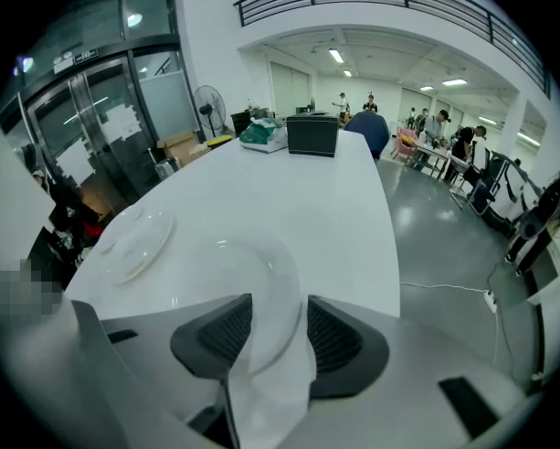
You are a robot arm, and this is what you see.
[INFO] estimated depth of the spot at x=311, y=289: 0.12 meters
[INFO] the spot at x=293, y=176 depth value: 0.26 meters
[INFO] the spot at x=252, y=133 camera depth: 0.40 meters
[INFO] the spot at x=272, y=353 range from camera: 0.09 meters
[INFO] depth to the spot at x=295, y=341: 0.09 meters
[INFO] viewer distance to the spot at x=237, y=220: 0.19 meters
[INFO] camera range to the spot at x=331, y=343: 0.06 meters
